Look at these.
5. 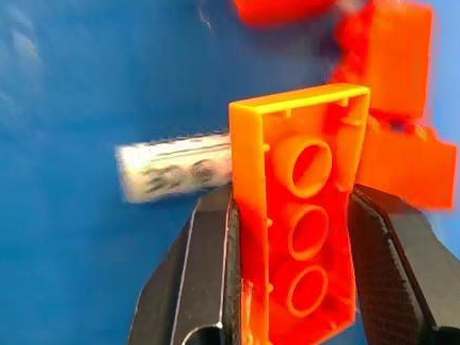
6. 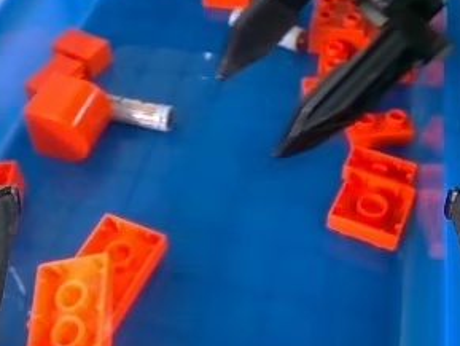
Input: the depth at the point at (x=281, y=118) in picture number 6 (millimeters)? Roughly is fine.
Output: roughly 310 millimeters
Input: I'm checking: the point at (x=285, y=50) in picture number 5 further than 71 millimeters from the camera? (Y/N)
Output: Y
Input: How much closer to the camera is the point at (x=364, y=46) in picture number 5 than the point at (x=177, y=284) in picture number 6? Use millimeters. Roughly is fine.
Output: 136 millimeters
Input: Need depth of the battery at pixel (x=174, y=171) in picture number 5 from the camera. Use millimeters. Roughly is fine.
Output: roughly 122 millimeters
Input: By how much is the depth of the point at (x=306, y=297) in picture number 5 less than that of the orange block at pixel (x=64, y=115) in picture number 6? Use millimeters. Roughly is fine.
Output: 179 millimeters
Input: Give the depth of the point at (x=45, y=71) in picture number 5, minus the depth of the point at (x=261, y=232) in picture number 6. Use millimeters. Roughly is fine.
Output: -142 millimeters
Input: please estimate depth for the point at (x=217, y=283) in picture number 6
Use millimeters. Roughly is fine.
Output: roughly 251 millimeters
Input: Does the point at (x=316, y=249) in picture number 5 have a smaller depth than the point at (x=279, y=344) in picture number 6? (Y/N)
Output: Y
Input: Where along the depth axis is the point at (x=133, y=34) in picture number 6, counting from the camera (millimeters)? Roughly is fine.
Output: roughly 361 millimeters
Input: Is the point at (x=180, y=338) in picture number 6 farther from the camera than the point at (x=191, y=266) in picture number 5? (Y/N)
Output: Y
